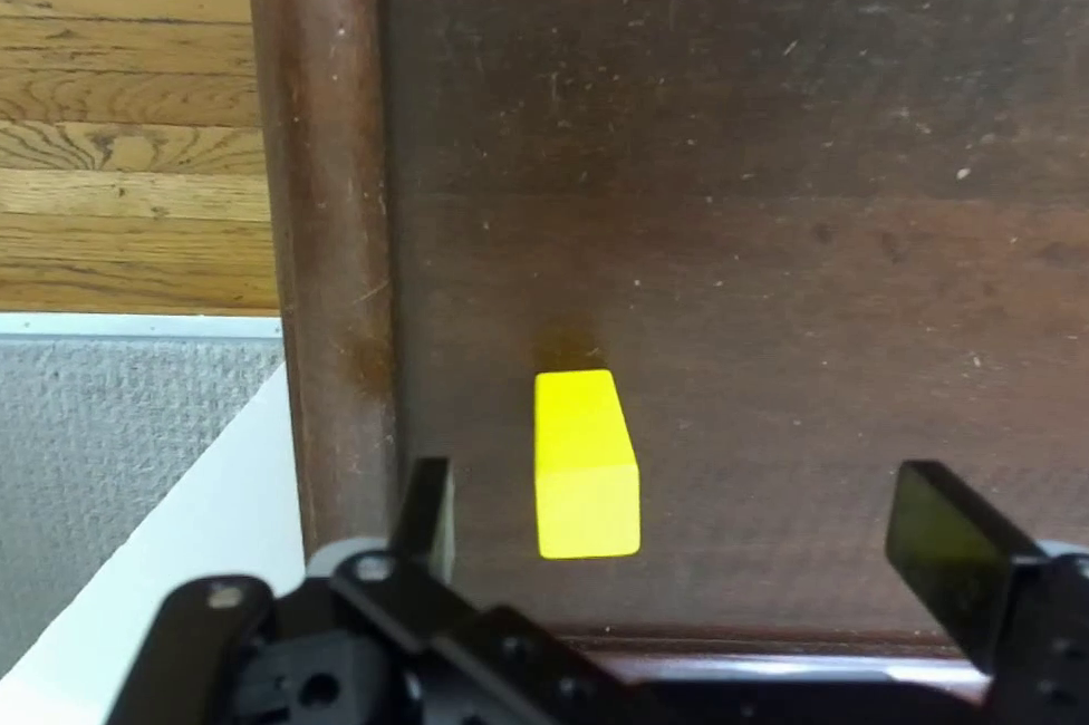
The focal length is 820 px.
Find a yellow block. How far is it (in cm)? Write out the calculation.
Location: (584, 461)
Endpoints: (535, 466), (635, 461)
Apparent size = √((635 - 535)² + (466 - 461)²) = 100 px
True size ≈ 2.7 cm
Distance from the camera = focal length × true size / apparent size = 820 × 2.7 / 100 = 22.1 cm
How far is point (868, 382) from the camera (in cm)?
29.6
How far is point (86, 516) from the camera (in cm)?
109.0
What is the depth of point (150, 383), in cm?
101.8
